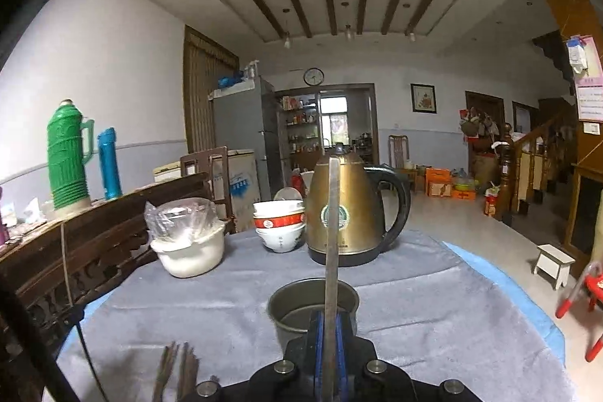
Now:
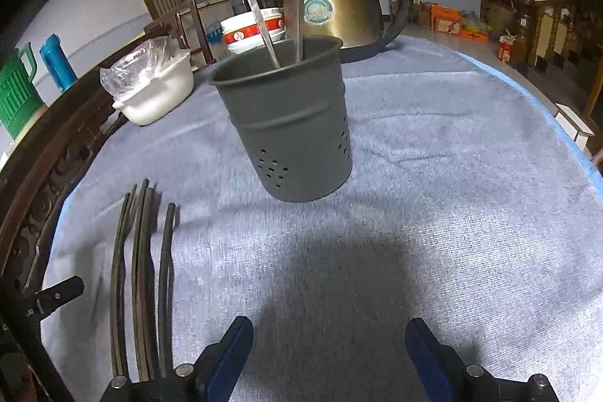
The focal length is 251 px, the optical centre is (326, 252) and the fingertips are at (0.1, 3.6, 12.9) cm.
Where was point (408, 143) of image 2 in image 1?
[397, 353]
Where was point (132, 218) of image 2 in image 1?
[170, 370]
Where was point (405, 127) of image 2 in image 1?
[396, 338]
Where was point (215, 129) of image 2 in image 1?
[245, 317]
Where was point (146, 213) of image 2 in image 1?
[188, 375]
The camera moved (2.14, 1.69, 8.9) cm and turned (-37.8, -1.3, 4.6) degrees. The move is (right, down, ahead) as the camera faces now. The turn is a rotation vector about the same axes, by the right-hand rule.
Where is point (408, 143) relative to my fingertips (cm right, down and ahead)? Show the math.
Same point in image 1: (397, 353)
Lens distortion: too large to triangulate
Depth ≈ 19.4 cm
Right of the camera ≈ 7.1 cm
Down from the camera ≈ -9.4 cm
From the fingertips = (right, down, depth) - fingertips = (7.1, -9.4, 19.4) - (0.1, 3.6, 12.9) = (7.0, -13.0, 6.5) cm
Would the fingertips close on that exact spot? no
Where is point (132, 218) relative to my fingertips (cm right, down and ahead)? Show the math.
Same point in image 1: (170, 370)
Lens distortion: too large to triangulate
Depth ≈ 21.3 cm
Right of the camera ≈ -21.3 cm
Down from the camera ≈ -3.7 cm
From the fingertips = (right, down, depth) - fingertips = (-21.3, -3.7, 21.3) - (0.1, 3.6, 12.9) = (-21.4, -7.3, 8.4) cm
Would the fingertips close on that exact spot? no
